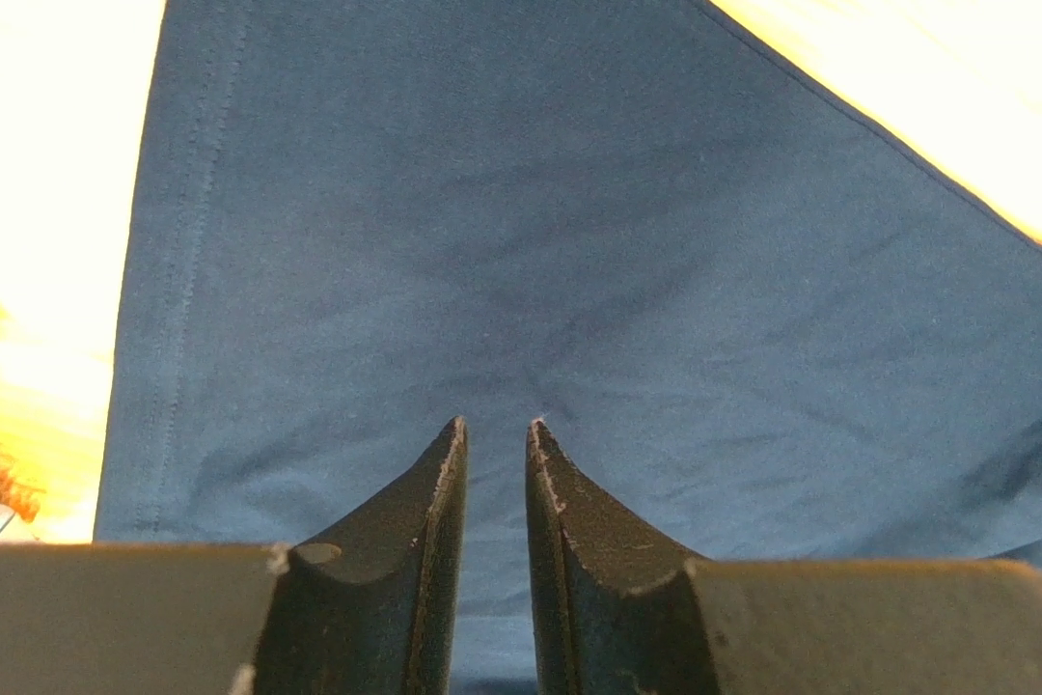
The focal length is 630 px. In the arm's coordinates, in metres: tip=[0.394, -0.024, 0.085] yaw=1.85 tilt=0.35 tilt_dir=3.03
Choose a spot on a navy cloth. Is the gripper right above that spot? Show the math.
Navy cloth: at (598, 218)
Going straight down, the gripper lands at: (468, 294)
Gap right in the image: about 0.043 m
Gap up in the image: about 0.025 m
Image right, in the arm's axes = (cos(yaw), sin(yaw)) = (cos(1.85), sin(1.85)) = (-0.276, 0.961)
Image up, in the arm's axes = (-sin(yaw), cos(yaw)) = (-0.961, -0.276)
Move = gap right * image right + gap up * image up = 0.043 * (-0.276, 0.961) + 0.025 * (-0.961, -0.276) = (-0.036, 0.034) m
Target = tip + move = (0.394, -0.024) + (-0.036, 0.034) = (0.358, 0.010) m
Length of the move = sqrt((-0.036)^2 + 0.034^2) = 0.050 m
Lined up (within 0.02 m)? 0.050 >= 0.02, so no
